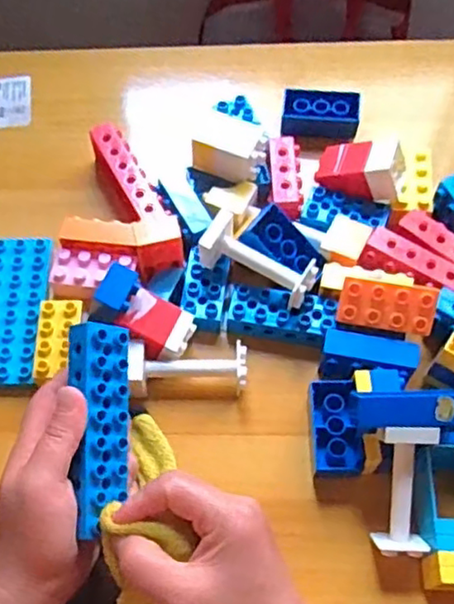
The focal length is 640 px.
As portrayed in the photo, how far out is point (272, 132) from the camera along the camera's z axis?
58.0 centimetres

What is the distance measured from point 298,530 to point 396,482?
0.073 metres

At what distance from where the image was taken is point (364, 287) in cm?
45.1

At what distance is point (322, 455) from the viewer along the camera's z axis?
1.409 feet

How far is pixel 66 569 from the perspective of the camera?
1.134 feet

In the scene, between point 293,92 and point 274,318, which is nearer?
point 274,318

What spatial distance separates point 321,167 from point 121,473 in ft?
0.991

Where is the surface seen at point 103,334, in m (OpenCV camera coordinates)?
(-0.074, 0.020, 0.382)

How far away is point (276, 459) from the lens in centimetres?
44.2

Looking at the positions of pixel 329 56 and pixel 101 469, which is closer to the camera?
pixel 101 469

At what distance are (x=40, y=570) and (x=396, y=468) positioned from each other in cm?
22.6

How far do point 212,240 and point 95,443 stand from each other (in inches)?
6.94

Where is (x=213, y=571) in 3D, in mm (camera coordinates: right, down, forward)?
(-7, 142, 321)

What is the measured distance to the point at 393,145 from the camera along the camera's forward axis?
20.26 inches

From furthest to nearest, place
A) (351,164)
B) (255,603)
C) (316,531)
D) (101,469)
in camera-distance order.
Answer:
(351,164), (316,531), (101,469), (255,603)

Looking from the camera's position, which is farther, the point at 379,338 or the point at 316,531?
the point at 379,338

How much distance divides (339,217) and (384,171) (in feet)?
0.149

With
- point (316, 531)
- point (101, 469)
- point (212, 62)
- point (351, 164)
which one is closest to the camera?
point (101, 469)

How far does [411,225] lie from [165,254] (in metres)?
0.185

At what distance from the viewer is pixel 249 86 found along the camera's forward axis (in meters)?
0.619

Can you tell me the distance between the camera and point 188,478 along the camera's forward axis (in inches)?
13.57

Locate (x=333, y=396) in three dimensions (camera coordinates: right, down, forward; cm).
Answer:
(7.3, 6.6, 44.3)

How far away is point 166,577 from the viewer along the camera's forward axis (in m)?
0.319
